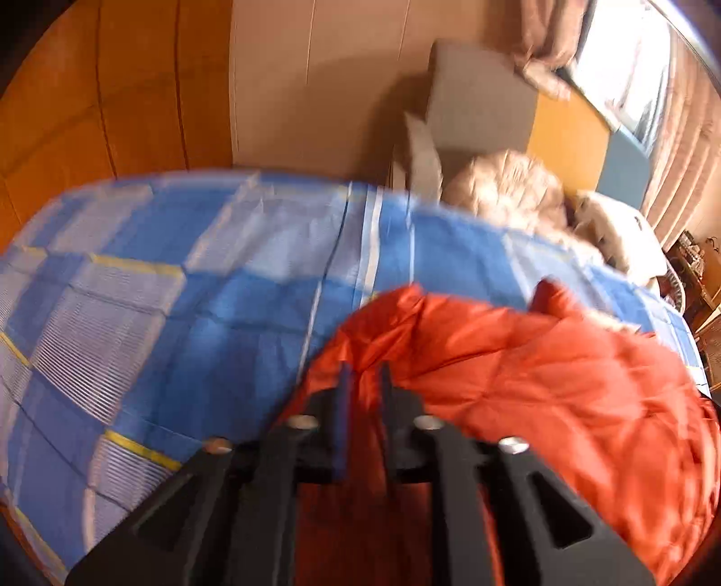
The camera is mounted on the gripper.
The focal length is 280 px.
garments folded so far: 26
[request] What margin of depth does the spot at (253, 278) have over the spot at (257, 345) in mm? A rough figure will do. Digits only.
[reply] 38
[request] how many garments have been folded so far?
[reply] 26 garments
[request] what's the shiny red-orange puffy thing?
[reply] a padded jacket, by the look of it
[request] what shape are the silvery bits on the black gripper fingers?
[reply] They're small and round, like screw heads.
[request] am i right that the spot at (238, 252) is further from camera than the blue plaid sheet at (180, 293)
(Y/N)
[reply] Y
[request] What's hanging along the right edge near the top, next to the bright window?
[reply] It's a pinkish-beige curtain.
